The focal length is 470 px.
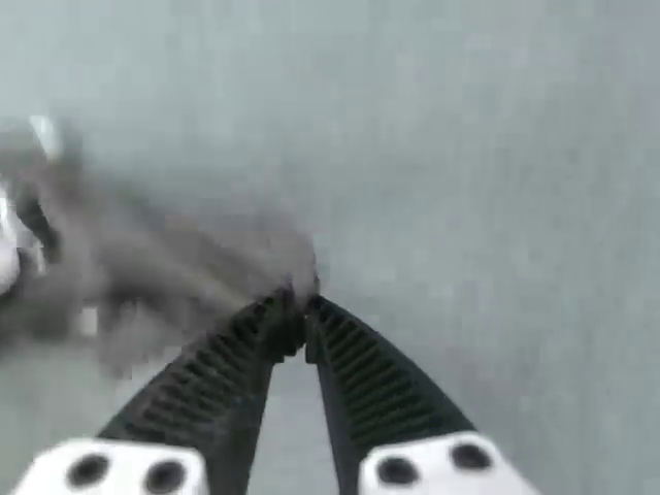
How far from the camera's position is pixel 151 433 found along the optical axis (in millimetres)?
82

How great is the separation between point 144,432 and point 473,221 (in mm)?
244

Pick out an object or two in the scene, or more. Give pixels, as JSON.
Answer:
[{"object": "dark shirt", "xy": [156, 268]}]

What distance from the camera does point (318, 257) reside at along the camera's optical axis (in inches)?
11.15

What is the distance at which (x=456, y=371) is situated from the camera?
0.959 feet

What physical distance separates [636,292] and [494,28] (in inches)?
7.36

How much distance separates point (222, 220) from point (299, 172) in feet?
0.178

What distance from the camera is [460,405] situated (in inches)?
11.61

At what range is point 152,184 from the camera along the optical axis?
276mm

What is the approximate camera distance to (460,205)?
0.287 meters

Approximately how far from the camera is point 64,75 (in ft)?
0.888

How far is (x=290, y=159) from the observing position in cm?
28.0

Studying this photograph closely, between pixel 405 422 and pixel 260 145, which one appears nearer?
pixel 405 422

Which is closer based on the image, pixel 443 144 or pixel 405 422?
pixel 405 422

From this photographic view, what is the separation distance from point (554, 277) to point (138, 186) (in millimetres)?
258

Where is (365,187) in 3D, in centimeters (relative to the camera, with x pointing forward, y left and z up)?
(28.3, -2.5, 3.3)

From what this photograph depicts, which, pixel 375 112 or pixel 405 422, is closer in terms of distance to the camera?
pixel 405 422

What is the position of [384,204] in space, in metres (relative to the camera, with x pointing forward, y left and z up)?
(0.284, -0.036, 0.022)
